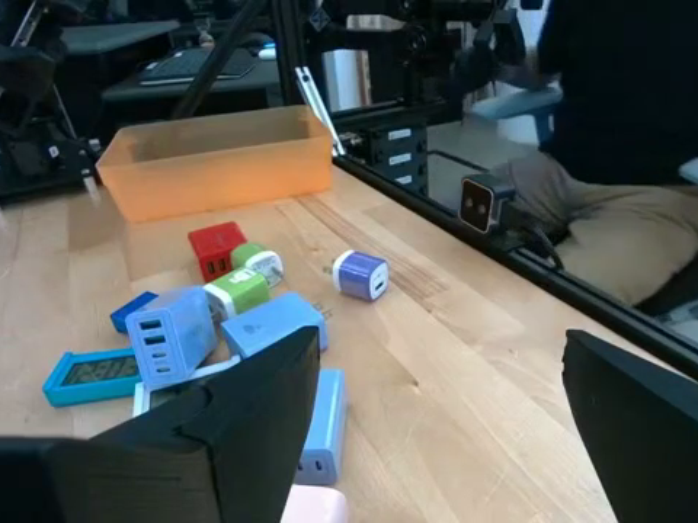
Work out how far the surface at (596, 392) is from the camera's viewpoint. Give it in centimeters.

I'd say 8.5 cm.

Could you estimate how far the surface at (326, 422) is from the camera (centimeters)?

That's 23.9 cm.

Report the depth value at the orange bin at (210, 164). Give it in centimeters. It may not be in the frame, in which case answer absent.

That's 53.1 cm.

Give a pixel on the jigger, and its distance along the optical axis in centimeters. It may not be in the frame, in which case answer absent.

absent

